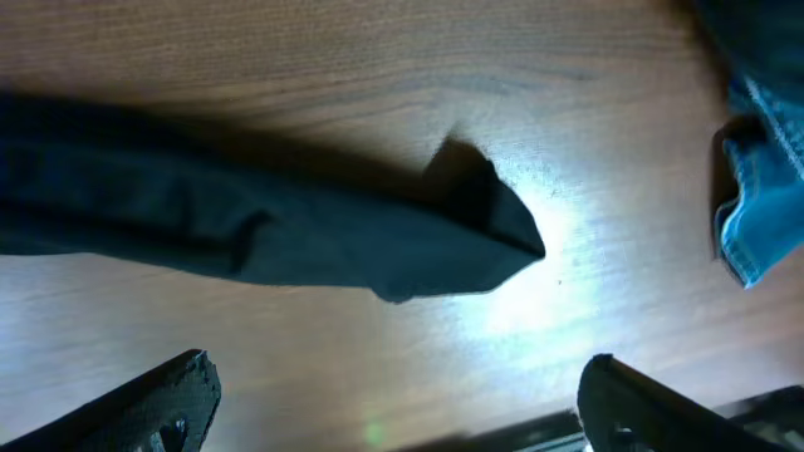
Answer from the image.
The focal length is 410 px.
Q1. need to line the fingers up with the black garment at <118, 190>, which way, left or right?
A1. Left.

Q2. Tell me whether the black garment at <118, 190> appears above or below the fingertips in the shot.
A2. Above.

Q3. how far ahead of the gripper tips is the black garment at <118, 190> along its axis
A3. ~126 mm.

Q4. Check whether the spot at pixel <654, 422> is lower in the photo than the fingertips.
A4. Yes.

